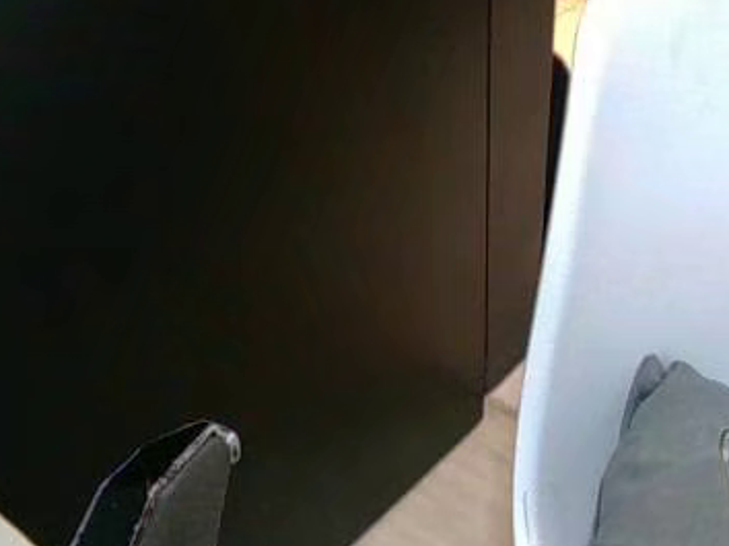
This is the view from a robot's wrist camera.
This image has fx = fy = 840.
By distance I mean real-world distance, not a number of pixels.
* **measured distance pixel (171, 520) to pixel (439, 497):** 111 centimeters.
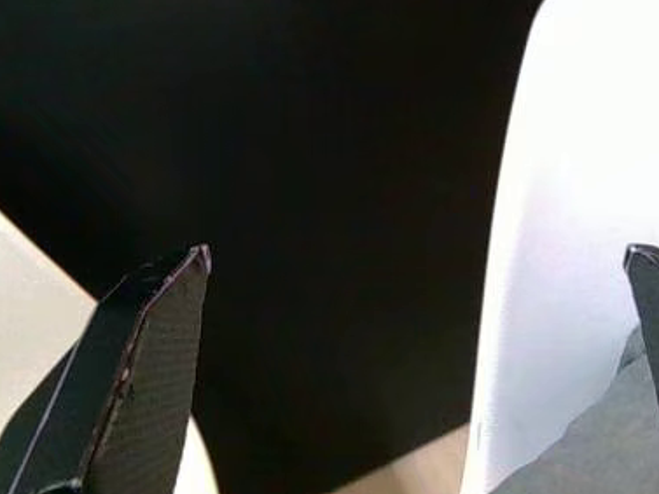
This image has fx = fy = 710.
* **measured distance pixel (180, 339) to pixel (121, 428):** 2 centimeters.
